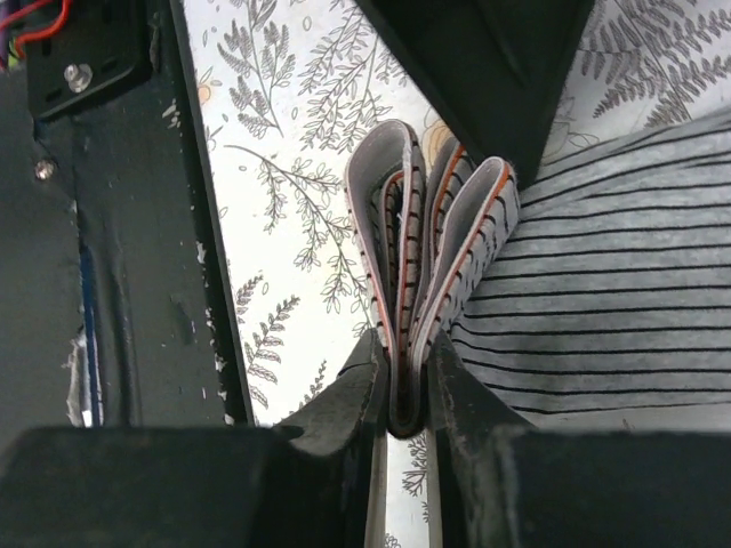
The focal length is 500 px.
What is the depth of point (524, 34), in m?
0.126
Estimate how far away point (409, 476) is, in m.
0.167
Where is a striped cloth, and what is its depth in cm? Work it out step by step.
Pixel: (683, 288)
Opposite edges: (666, 128), (683, 405)
Span in the image = sqrt((683 - 666)^2 + (405 - 128)^2) = 278 px
Real span: about 9.4 cm
Depth = focal length * real span / span in the image = 500 * 9.4 / 278 = 16.9 cm
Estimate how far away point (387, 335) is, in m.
0.121
